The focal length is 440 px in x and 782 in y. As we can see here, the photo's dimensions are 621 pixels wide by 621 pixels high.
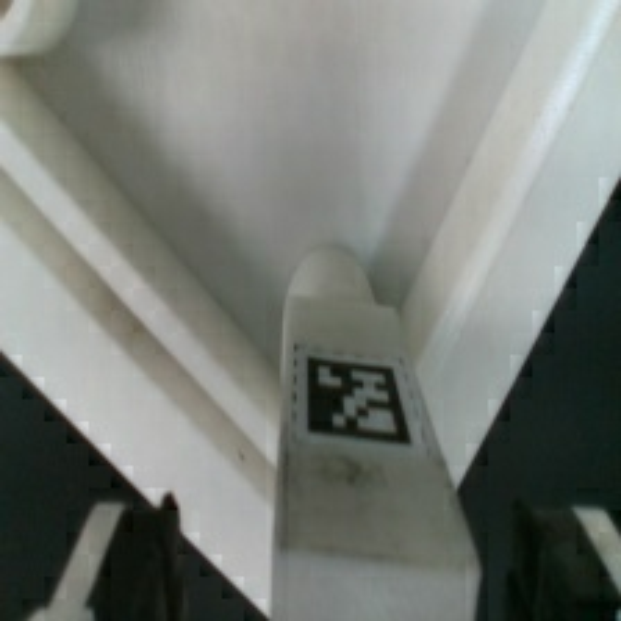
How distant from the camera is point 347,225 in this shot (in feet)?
0.50

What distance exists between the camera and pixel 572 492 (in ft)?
0.58

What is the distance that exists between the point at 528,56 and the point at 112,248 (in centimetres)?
13.0

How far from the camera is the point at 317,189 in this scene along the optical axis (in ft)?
0.49

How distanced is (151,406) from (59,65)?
0.07 meters

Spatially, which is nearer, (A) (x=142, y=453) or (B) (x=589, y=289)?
(A) (x=142, y=453)

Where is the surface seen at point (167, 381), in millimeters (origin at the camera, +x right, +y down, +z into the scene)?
(-46, 13, 135)

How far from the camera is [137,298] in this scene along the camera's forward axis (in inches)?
4.99

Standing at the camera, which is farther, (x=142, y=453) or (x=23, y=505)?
(x=23, y=505)

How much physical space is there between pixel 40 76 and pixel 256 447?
0.10m

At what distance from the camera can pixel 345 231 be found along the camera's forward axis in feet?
0.50

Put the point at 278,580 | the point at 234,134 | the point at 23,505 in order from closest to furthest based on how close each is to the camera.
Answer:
the point at 278,580 < the point at 234,134 < the point at 23,505

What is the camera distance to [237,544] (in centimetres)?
14.3

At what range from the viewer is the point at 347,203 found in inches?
5.90

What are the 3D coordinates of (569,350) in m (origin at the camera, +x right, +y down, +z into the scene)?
(0.095, 0.009, 0.165)

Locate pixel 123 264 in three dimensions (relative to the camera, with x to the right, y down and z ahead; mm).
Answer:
(-55, -7, 125)

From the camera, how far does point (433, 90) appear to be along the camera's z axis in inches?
5.69

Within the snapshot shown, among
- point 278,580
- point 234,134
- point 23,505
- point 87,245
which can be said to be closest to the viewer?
point 278,580

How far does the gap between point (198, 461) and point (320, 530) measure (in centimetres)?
8.1

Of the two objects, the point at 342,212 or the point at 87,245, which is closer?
the point at 87,245

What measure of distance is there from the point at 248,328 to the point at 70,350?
5.5 cm

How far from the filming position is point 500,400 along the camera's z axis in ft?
0.44

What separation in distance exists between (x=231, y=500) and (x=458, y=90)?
0.11 meters
